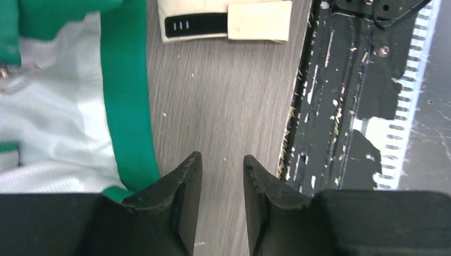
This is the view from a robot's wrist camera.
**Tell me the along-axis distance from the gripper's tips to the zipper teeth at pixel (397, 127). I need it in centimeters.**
7.9 centimeters

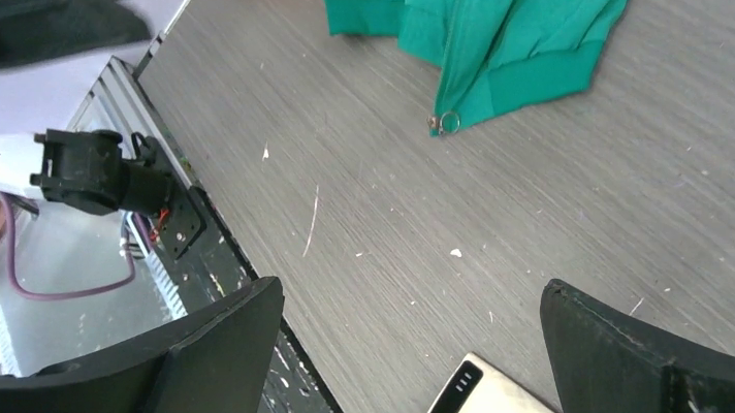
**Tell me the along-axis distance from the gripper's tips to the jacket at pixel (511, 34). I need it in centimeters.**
29.6 centimeters

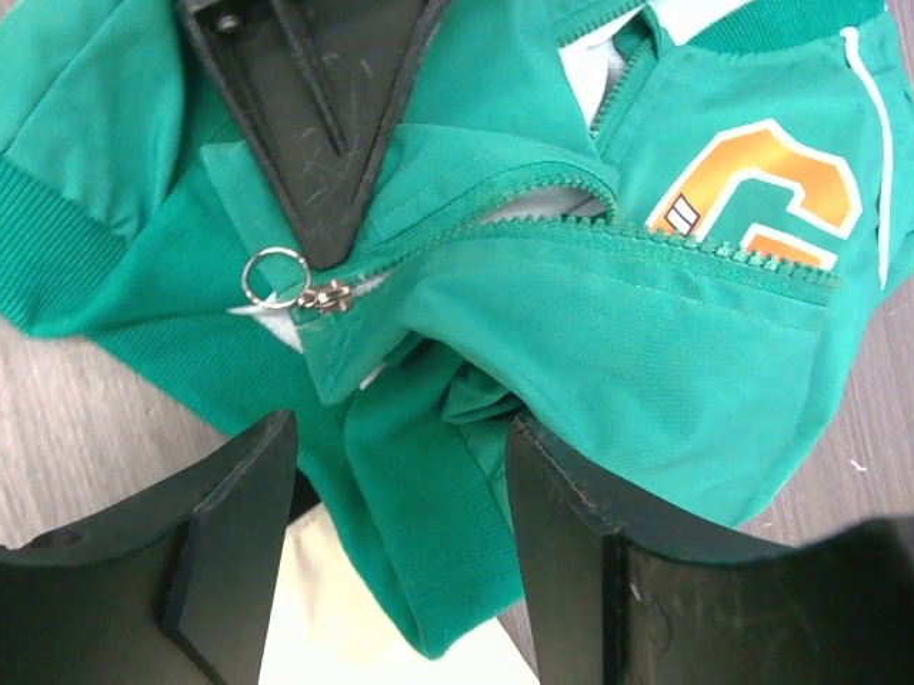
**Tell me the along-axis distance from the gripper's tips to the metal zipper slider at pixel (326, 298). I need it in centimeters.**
5.7 centimeters

